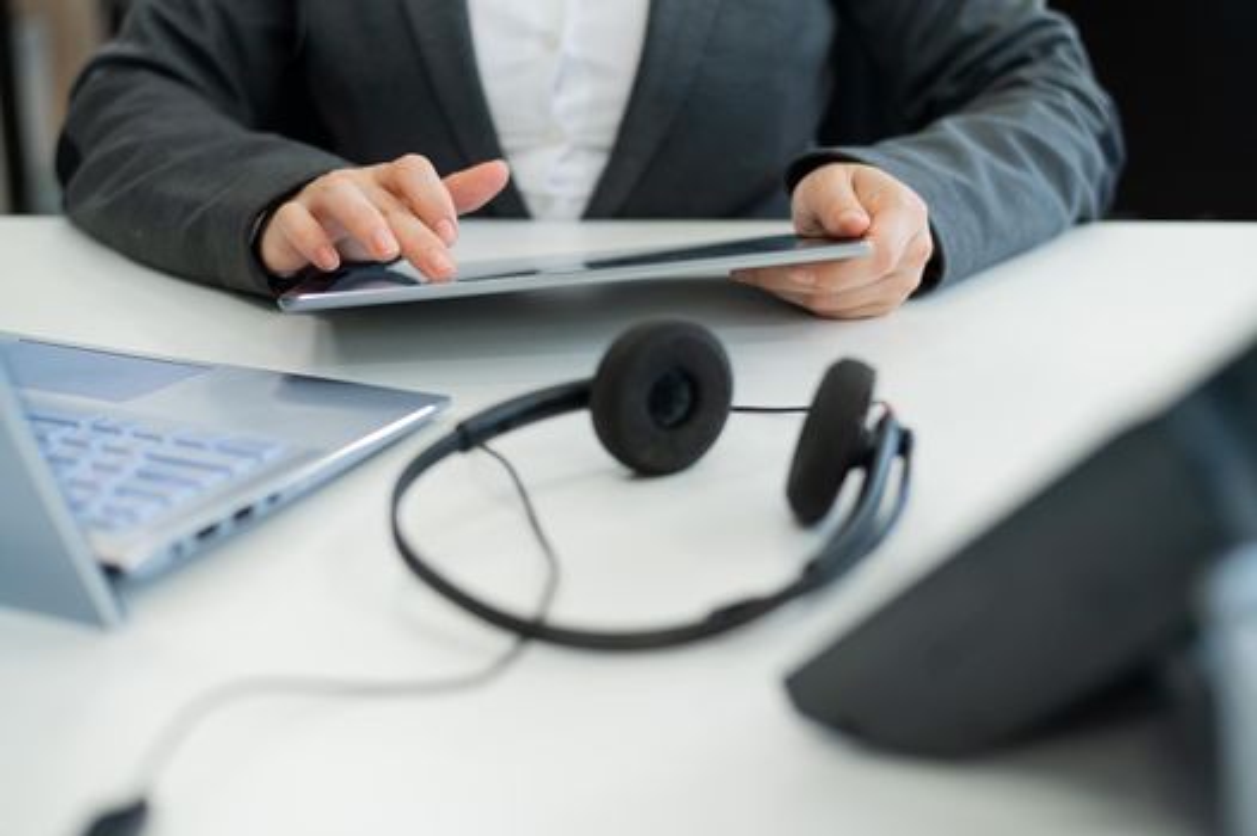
When the digital tablet is compared to the headset @ [672, 435], the one with the greater longest dimension is the digital tablet.
Measured along its longest side, the headphone ear cup @ [830, 440] is about 5.6 cm.
The headphone ear cup @ [830, 440] has a depth from the camera of 63.5 cm.
